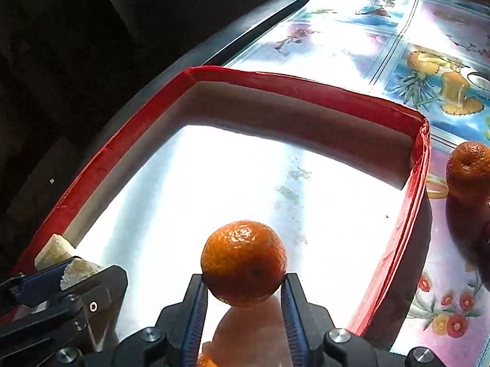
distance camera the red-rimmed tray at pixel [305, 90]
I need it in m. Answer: roughly 0.178 m
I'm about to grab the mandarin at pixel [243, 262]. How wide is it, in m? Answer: roughly 0.037 m
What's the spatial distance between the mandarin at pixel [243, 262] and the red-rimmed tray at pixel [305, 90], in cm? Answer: roughly 13.0 cm
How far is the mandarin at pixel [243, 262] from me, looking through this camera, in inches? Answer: roughly 4.4 in
